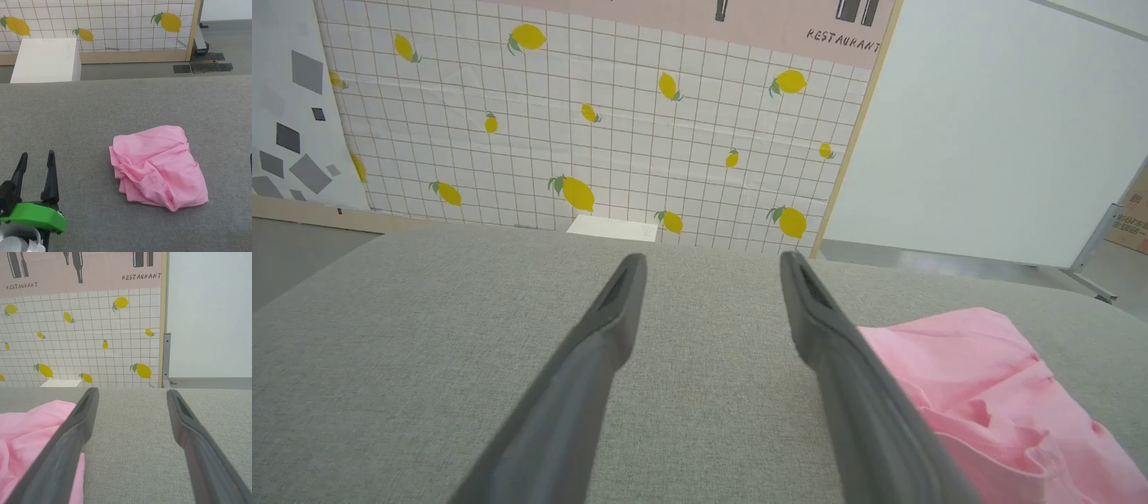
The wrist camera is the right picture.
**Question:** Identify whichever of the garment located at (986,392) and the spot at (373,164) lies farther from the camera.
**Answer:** Probably the spot at (373,164).

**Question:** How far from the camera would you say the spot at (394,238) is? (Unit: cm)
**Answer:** It's roughly 38.6 centimetres from the lens.

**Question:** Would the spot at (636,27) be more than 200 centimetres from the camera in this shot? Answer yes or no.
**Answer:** no

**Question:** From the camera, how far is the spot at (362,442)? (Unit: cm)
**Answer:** Around 17.8 centimetres.

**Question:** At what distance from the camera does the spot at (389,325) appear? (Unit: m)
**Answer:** Approximately 0.255 metres.

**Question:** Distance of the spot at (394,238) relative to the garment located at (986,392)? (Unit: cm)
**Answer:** Approximately 57.4 centimetres.

